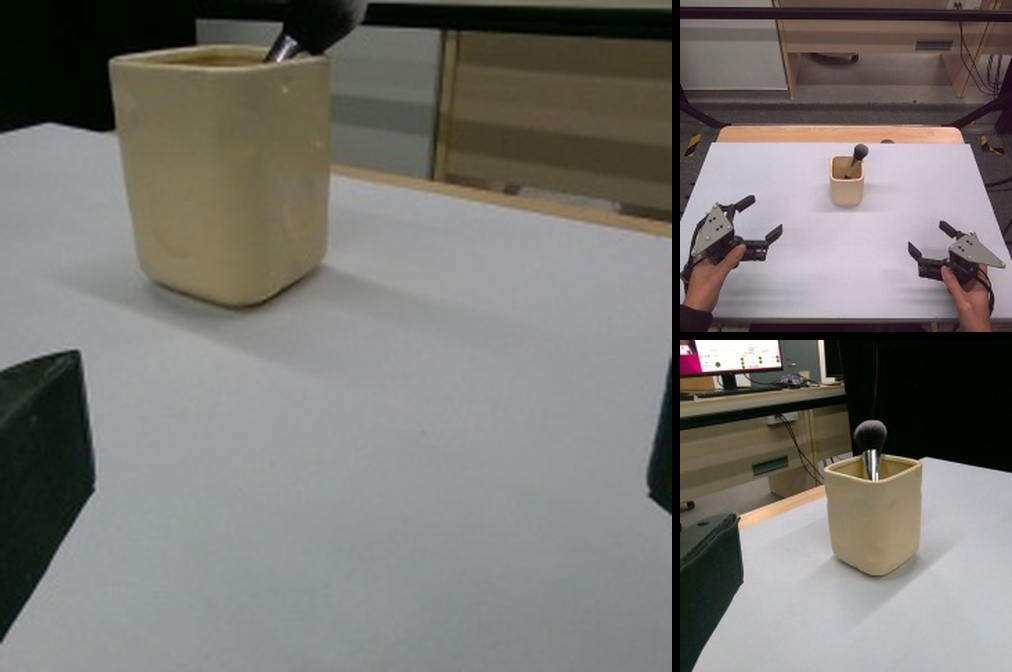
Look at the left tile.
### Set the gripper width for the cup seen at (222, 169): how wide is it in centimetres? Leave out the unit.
9.8

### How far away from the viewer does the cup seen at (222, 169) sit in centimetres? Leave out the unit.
25.6

